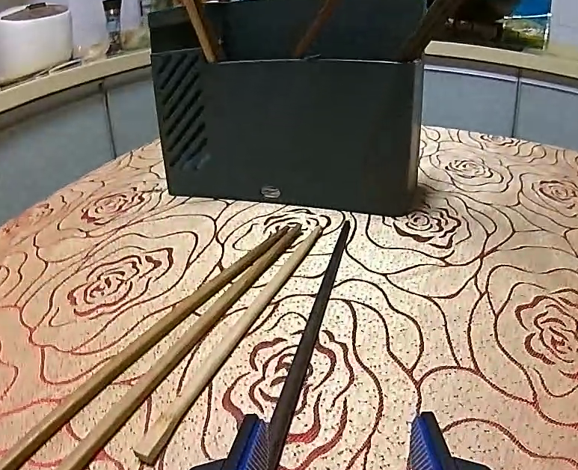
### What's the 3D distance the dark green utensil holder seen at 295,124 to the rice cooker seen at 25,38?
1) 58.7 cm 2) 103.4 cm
2)

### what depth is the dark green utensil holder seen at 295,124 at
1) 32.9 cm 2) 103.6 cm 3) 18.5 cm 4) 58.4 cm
1)

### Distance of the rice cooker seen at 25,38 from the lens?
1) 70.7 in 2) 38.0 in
2)

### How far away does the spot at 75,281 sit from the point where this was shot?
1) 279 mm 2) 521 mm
1)

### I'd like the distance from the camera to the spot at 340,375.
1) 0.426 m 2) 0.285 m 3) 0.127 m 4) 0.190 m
4)

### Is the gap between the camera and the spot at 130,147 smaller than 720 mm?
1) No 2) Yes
1)

